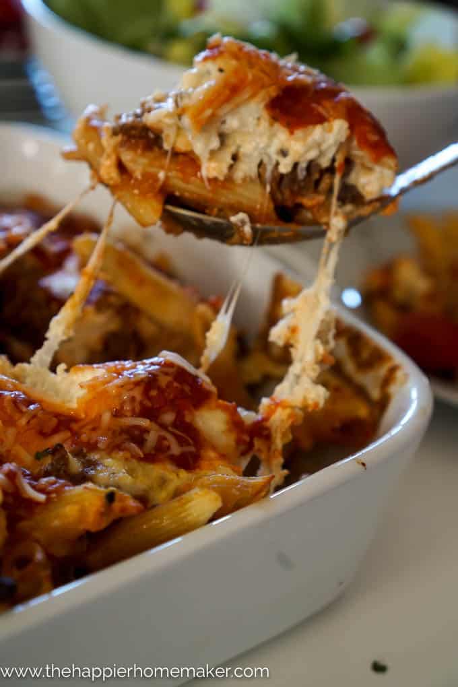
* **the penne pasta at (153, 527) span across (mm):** 10
